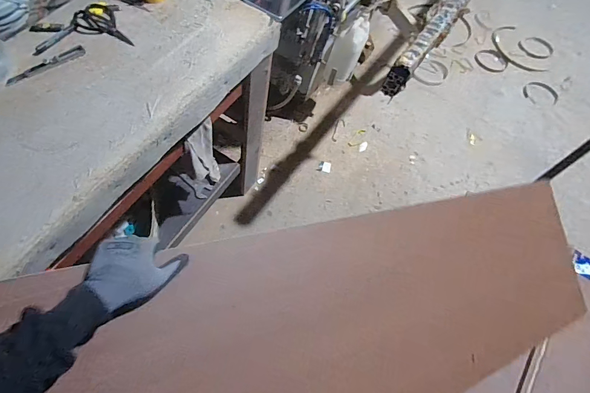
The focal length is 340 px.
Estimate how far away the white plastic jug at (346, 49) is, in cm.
161.3
